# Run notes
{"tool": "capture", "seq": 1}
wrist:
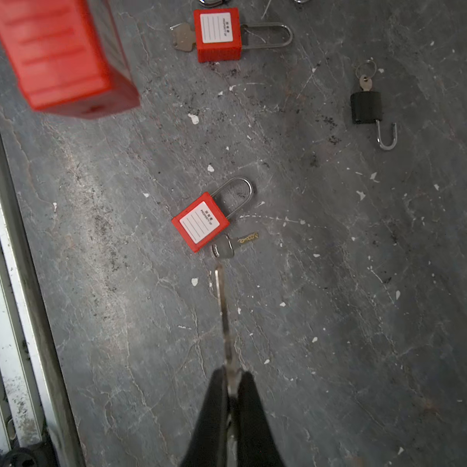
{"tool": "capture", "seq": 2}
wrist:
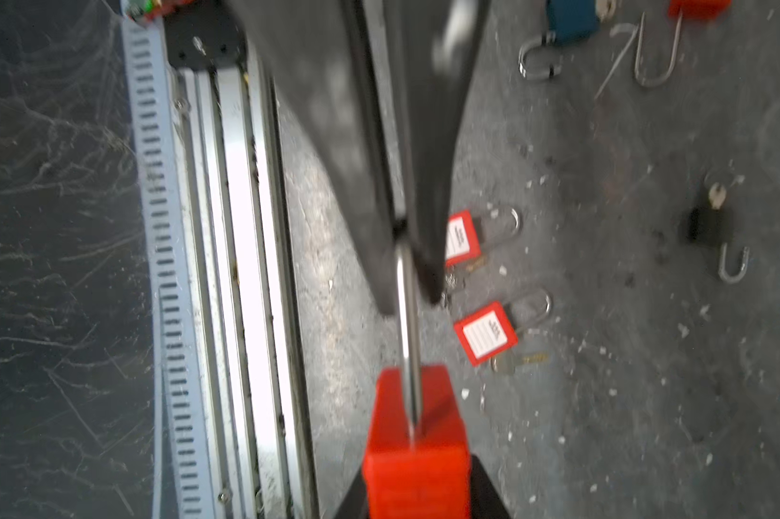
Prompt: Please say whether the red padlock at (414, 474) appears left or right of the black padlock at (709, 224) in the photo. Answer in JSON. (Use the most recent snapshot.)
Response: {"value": "left"}

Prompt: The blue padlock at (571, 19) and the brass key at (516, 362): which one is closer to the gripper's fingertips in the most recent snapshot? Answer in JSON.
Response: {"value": "brass key"}

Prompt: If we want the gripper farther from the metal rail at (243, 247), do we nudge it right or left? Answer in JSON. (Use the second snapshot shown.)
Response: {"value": "right"}

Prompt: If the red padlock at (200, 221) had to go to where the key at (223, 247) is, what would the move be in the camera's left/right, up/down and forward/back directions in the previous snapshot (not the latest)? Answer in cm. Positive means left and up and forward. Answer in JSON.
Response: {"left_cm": -2.2, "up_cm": -2.5, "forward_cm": 2.0}

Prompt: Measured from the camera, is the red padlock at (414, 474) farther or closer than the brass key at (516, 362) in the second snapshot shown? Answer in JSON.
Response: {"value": "closer"}

